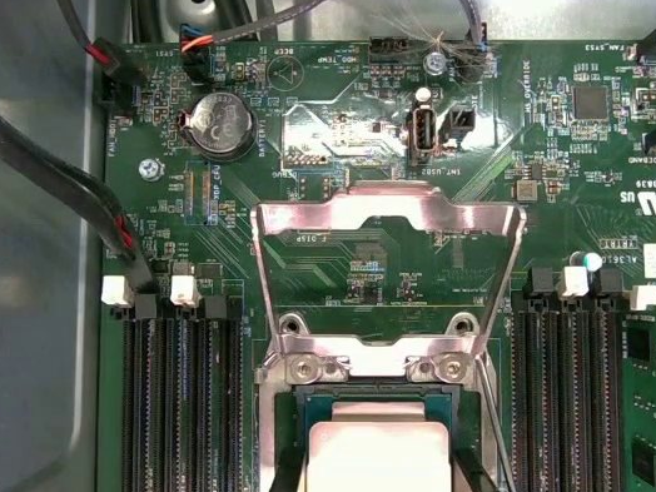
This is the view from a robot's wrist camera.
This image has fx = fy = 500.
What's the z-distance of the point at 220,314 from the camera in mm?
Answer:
144 mm
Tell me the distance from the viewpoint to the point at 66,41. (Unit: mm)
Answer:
153 mm
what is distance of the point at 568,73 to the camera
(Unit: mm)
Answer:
164 mm
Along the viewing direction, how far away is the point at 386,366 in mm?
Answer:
152 mm
